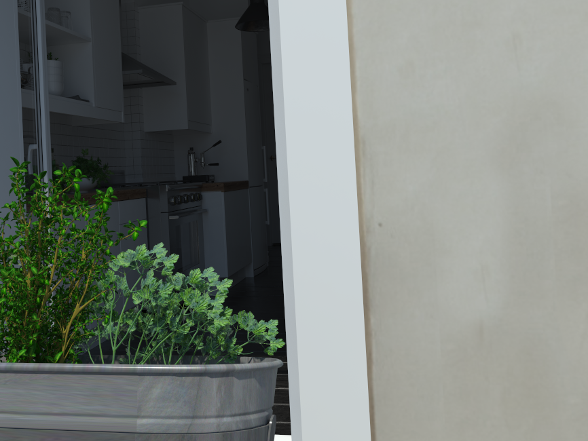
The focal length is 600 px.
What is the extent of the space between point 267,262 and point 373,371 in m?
4.63

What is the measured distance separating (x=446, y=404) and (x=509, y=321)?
9.5 inches

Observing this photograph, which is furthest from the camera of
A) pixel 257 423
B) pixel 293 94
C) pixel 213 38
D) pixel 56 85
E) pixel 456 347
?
pixel 213 38

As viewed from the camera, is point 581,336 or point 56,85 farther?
point 56,85

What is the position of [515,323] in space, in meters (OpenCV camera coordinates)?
(0.50, 0.23, 1.41)

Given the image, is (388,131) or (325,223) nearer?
(388,131)

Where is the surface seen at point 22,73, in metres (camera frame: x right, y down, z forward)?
(-4.56, -2.45, 9.70)

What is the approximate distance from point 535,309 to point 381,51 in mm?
685

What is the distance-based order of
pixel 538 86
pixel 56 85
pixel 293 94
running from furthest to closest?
pixel 56 85
pixel 293 94
pixel 538 86

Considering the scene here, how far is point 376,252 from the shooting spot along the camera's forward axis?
4.74ft

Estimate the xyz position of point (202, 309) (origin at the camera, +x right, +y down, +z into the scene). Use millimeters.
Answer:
(-88, 85, 583)

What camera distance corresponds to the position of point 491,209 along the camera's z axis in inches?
54.7

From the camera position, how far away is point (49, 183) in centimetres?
246

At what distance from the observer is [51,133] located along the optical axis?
3.79 m

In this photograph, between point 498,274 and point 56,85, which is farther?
point 56,85

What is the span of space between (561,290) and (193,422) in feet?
3.64

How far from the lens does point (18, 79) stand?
33.0ft

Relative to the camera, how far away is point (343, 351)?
5.16 feet

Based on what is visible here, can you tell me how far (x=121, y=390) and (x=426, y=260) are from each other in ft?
3.36

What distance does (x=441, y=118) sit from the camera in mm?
1389

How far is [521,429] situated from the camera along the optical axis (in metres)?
1.42

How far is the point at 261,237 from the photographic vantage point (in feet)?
18.8

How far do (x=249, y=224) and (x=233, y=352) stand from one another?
4773 millimetres
